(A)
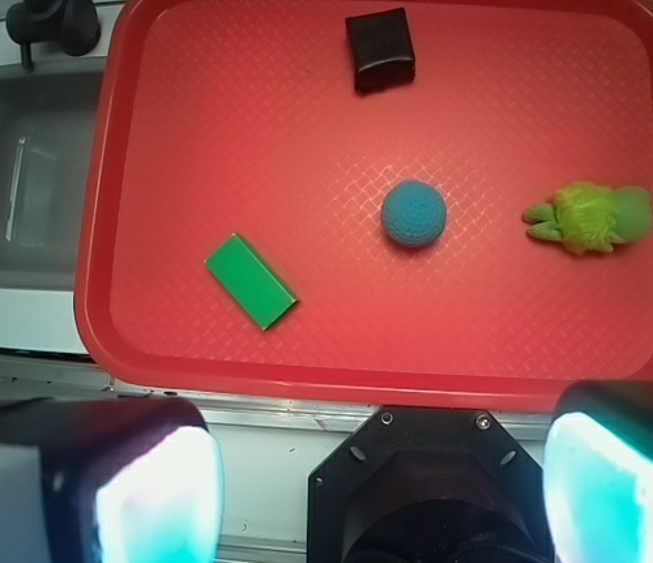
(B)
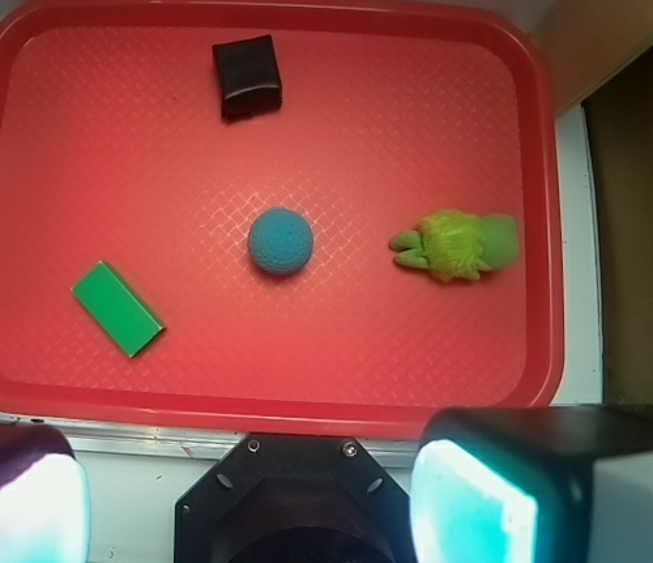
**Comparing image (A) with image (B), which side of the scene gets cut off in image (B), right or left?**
left

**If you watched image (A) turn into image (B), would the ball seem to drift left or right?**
left

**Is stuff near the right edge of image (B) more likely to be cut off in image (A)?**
yes

